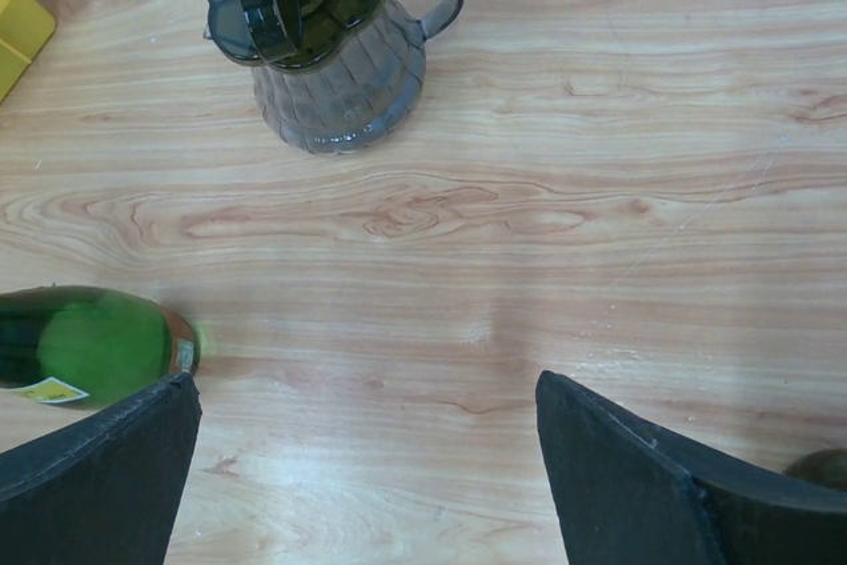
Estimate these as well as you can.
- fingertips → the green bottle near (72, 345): 7.0 inches
